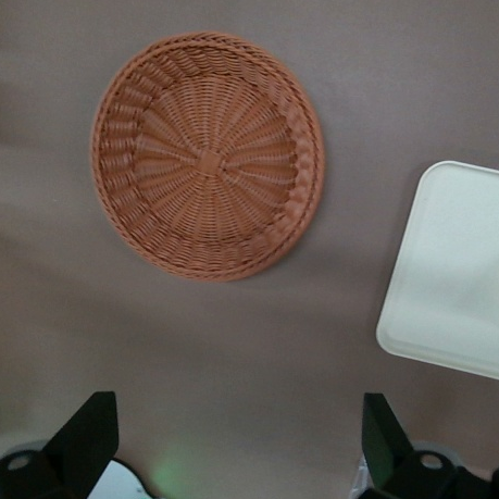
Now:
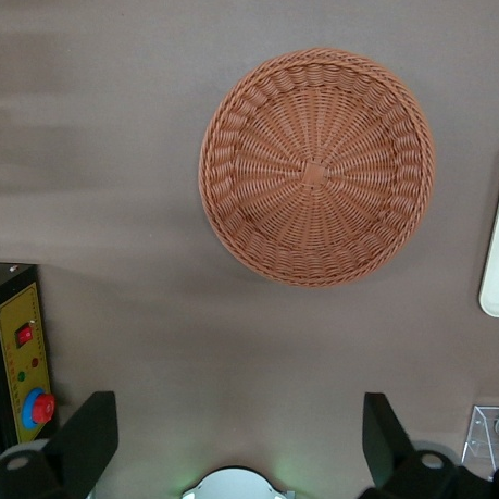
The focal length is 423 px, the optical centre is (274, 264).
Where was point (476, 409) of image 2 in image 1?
hidden
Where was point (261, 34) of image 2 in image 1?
[177, 16]
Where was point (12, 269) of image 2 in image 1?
out of view
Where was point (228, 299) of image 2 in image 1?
[120, 279]
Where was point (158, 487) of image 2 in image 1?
hidden
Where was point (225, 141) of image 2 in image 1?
[123, 115]
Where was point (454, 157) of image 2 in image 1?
[362, 170]
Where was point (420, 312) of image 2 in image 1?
[313, 333]
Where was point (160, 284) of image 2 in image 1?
[58, 251]
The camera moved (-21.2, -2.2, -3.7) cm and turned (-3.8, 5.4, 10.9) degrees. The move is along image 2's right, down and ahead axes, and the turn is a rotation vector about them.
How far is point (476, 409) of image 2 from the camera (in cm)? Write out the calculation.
Same point in image 1: hidden, so can't triangulate
Depth ≈ 70.3 cm
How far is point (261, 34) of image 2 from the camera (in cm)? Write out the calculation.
Same point in image 1: (177, 16)
Lens distortion: small
Corrected for the turn = (177, 16) rotated by (3.8, -5.4, -10.9) degrees = (77, -3)
Disparity in x = 77 - 261 = -184 px
Pixels from centre = 77 - 274 = -197 px
Depth = (focal length × move right - pixels from centre × move ahead) / disparity = (423 × (-21.2) - (-197) × (-3.7)) / (-184) = (-8967.6 - 728.9) / (-184) = -9696.5 / (-184) = 52.7 cm
